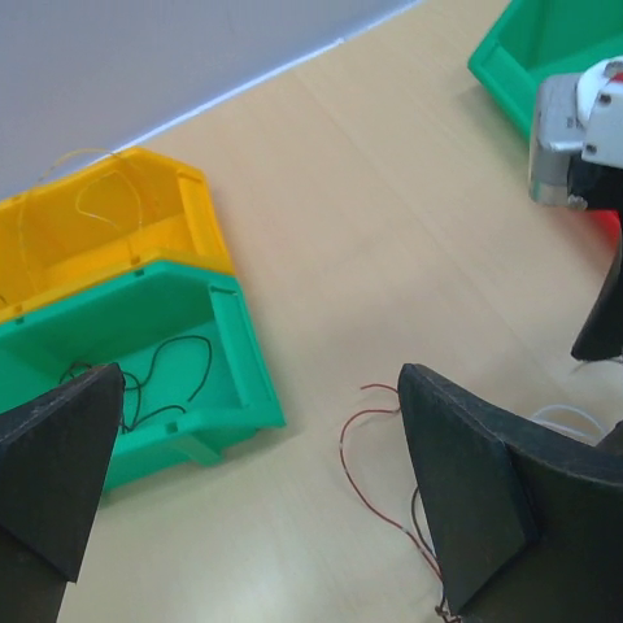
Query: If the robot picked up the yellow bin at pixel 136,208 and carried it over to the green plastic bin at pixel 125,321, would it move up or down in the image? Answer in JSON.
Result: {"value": "down"}
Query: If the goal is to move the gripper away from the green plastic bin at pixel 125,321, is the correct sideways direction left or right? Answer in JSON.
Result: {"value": "right"}
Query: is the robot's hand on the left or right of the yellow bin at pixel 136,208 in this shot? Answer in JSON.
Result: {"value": "right"}
